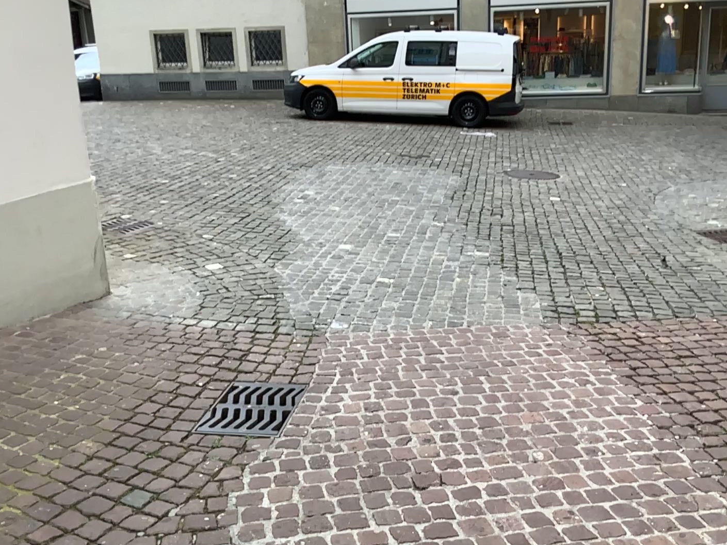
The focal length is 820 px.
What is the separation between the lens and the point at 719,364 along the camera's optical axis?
438 centimetres

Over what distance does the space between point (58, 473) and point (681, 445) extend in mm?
2491

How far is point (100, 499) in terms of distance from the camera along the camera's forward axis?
3.01m

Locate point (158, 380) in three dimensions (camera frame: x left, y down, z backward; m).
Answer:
(1.03, 0.54, -4.13)

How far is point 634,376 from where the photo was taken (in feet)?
13.8

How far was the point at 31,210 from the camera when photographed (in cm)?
467

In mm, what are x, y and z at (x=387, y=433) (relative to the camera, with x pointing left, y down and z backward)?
(-100, 689, -3535)

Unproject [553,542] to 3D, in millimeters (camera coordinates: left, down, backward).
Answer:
(-618, 879, -2718)

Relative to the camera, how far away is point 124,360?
4.36m

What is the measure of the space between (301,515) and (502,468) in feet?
2.71

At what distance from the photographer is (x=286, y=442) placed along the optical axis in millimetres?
3489

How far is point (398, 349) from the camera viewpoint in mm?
4570

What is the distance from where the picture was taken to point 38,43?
4.68 m

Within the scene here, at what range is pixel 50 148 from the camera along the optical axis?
15.7 feet
